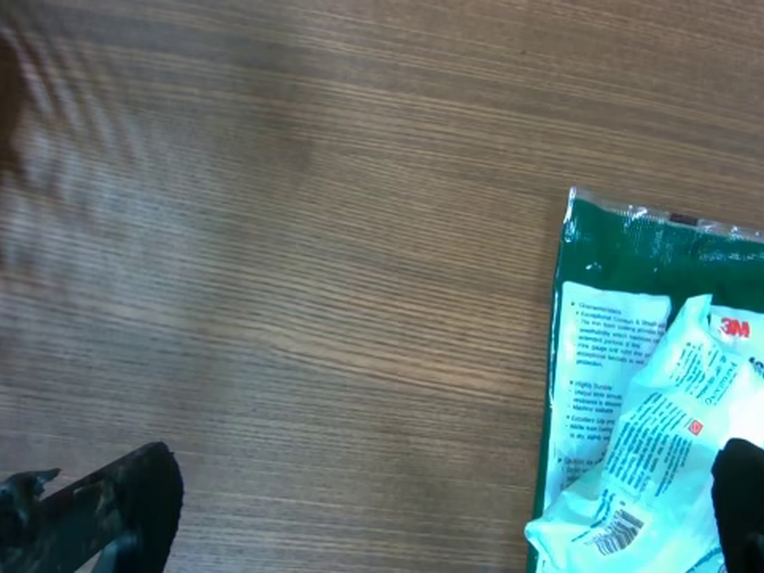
For the fingers to line up with the green packet, the hand should shift 9.3 cm to the right.
Ignoring sideways offset, the green packet is ahead of the fingertips along the tool axis by 15.7 cm.
